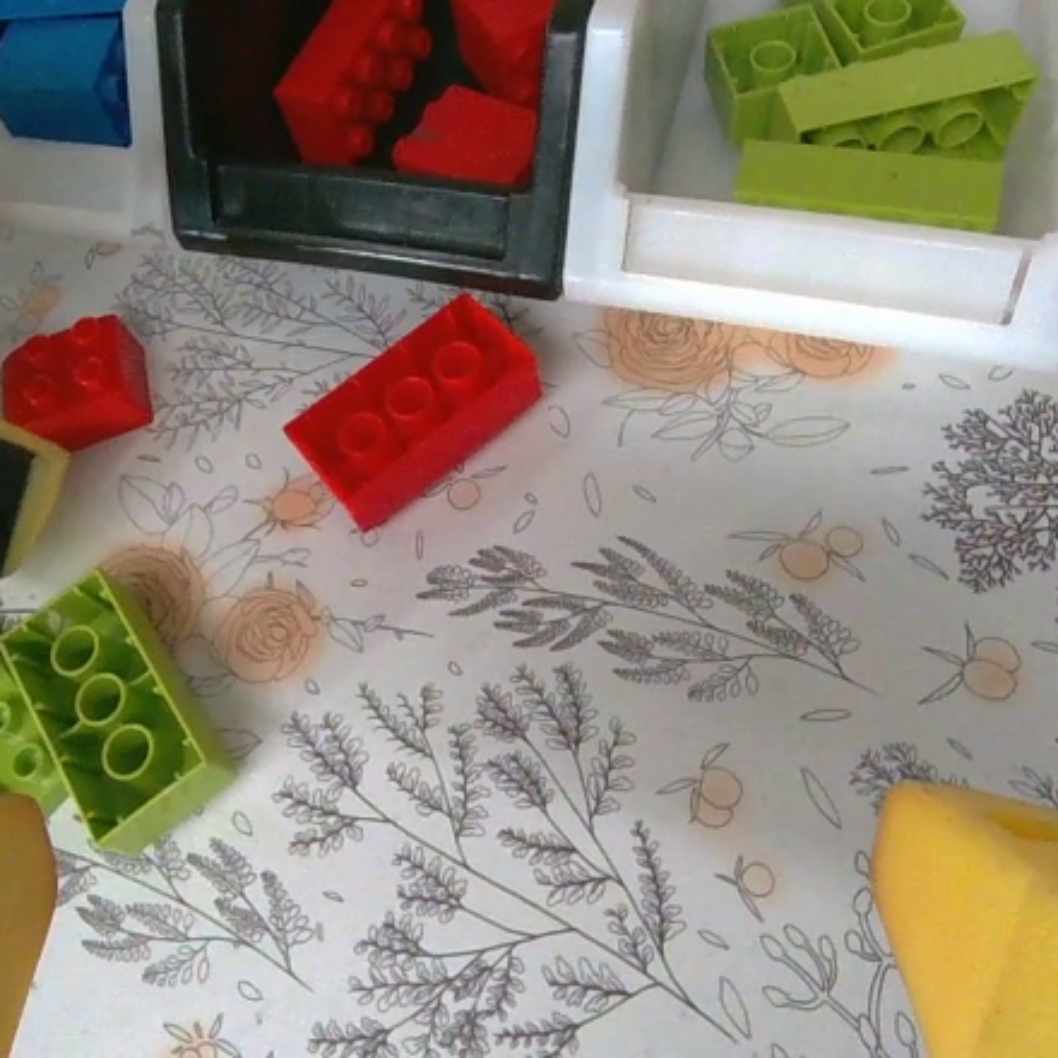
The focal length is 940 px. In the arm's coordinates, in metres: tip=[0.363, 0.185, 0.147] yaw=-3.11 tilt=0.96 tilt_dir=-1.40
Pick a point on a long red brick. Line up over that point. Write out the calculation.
Long red brick: at (412, 409)
Where the gripper would land: (575, 928)
Offset right in the picture: about -0.032 m
Offset up in the picture: about 0.126 m
Picture right, in the arm's axes = (cos(yaw), sin(yaw)) = (cos(-3.11), sin(-3.11)) = (-1.000, -0.032)
Picture up, in the arm's axes = (-sin(yaw), cos(yaw)) = (0.032, -1.000)
Move = offset right * picture right + offset up * picture up = -0.032 * (-1.000, -0.032) + 0.126 * (0.032, -1.000) = (0.036, -0.125) m
Target = tip + move = (0.363, 0.185) + (0.036, -0.125) = (0.399, 0.060) m
Distance to move = sqrt(0.036^2 + (-0.125)^2) = 0.130 m
Lined up already (within 0.02 m)? 0.130 >= 0.02, so no
